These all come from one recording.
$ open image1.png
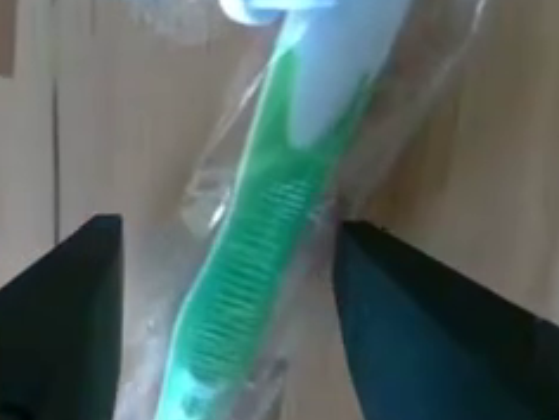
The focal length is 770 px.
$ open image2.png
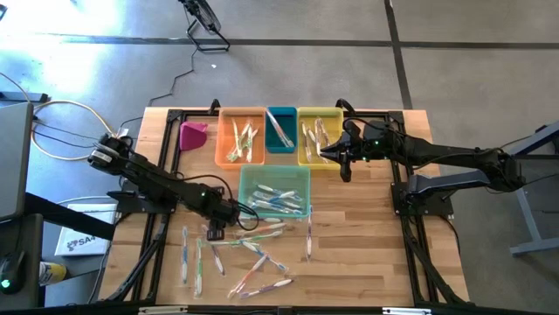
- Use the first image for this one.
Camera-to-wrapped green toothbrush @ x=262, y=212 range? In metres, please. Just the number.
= 0.11
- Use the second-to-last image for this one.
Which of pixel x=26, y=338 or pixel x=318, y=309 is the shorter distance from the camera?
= pixel x=26, y=338
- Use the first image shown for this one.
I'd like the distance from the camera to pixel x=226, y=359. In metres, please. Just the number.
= 0.11
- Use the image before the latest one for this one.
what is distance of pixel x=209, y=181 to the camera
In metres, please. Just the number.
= 0.11
